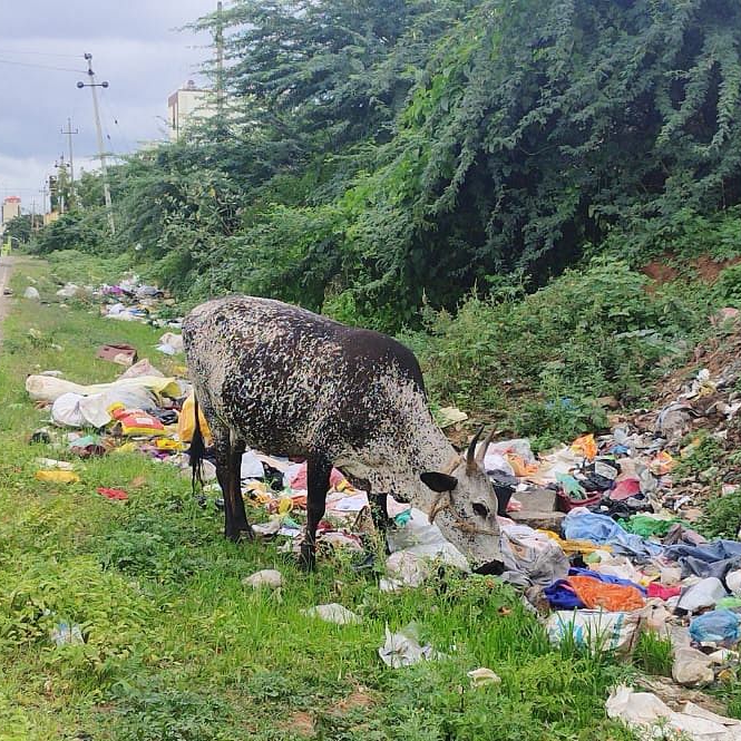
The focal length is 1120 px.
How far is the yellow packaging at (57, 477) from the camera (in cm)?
783.6
